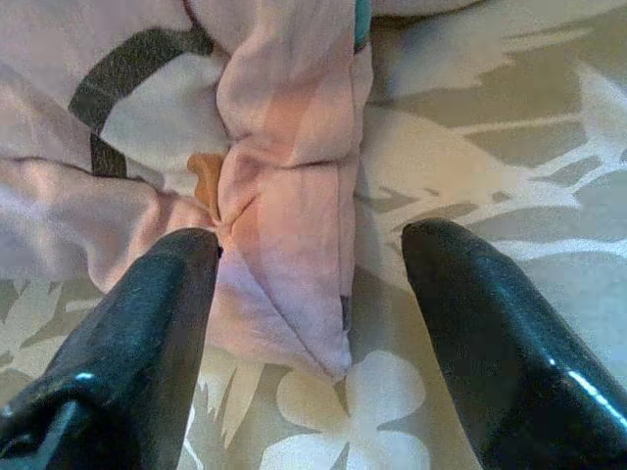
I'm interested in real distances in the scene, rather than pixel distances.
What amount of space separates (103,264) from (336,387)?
8.3cm

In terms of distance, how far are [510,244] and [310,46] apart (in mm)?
70

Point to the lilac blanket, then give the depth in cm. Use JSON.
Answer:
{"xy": [285, 196], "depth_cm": 10.5}

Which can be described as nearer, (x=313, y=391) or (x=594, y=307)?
(x=594, y=307)

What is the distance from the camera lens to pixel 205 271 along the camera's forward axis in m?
0.09

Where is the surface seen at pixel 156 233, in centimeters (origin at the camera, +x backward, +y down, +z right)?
(-12.7, 0.1, -4.9)

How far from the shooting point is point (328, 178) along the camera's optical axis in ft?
0.34

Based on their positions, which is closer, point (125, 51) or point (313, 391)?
point (125, 51)

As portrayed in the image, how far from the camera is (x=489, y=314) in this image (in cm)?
6.7

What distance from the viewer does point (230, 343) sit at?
11.2 cm

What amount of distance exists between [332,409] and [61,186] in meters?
0.10

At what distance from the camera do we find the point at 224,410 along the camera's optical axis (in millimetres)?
124

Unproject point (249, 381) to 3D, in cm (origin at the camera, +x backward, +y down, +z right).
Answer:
(-12.3, 4.7, -1.9)

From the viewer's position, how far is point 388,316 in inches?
4.28

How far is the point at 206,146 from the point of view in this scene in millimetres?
112

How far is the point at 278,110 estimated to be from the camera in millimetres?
100

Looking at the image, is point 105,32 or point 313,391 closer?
point 105,32

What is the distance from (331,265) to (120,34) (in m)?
0.07
